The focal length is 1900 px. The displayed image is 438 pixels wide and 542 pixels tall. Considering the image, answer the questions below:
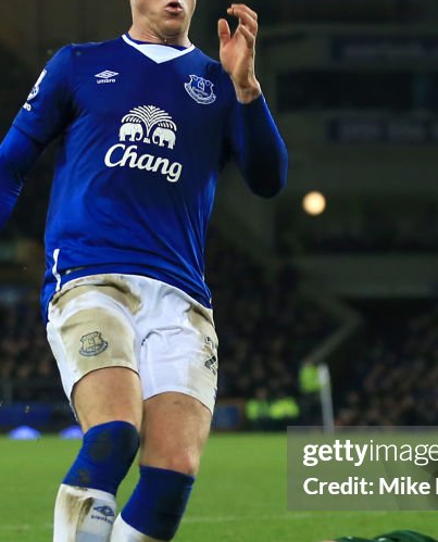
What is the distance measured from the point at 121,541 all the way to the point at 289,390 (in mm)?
33074

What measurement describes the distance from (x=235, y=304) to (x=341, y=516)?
2712 centimetres

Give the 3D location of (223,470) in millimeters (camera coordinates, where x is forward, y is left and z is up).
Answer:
(21920, -50, -2308)

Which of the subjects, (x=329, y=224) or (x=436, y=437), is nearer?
(x=436, y=437)

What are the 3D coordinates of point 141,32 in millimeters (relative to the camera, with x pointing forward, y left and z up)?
(6491, 263, 815)

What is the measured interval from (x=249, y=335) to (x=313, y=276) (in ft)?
18.1

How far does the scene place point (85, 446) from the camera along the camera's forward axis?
19.0 ft

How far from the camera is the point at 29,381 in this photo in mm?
36260

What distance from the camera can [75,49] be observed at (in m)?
6.37

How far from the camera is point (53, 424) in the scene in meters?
35.5

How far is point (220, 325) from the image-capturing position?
41143 millimetres

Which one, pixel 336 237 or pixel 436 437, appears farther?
pixel 336 237

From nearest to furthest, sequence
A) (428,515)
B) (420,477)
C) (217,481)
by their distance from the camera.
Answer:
(420,477) < (428,515) < (217,481)

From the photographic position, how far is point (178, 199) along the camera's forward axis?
20.7 ft

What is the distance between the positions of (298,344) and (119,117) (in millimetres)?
36120

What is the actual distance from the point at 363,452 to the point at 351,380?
36.3m

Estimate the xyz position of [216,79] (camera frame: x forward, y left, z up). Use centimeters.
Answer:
(645, 1, 65)

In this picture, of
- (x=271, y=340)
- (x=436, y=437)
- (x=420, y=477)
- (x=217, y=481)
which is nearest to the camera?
(x=420, y=477)

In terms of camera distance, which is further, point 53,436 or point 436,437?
point 53,436

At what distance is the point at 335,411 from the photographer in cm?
4089

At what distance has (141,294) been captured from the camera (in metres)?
6.13

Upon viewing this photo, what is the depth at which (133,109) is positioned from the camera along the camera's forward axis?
20.5 ft

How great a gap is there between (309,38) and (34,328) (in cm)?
1112
